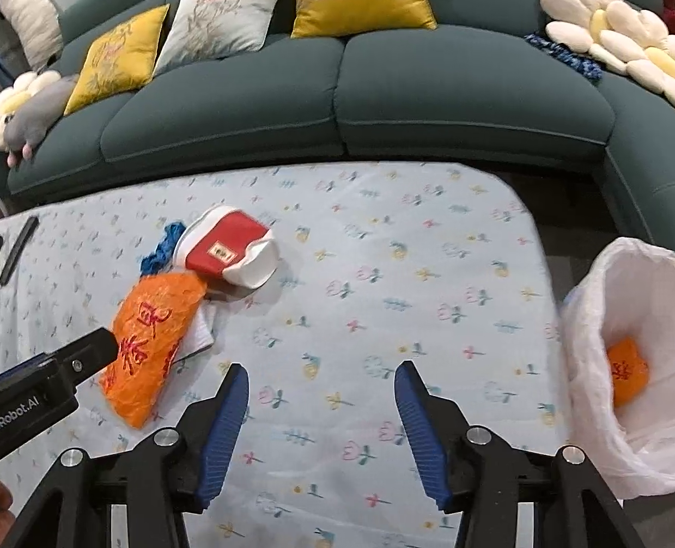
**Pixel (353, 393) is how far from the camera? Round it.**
around 25 centimeters

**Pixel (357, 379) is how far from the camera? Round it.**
around 25 centimeters

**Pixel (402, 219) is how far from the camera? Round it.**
around 34 centimeters

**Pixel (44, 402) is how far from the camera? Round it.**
around 8 centimeters

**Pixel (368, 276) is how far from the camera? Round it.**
around 30 centimeters

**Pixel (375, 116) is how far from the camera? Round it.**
around 68 centimeters

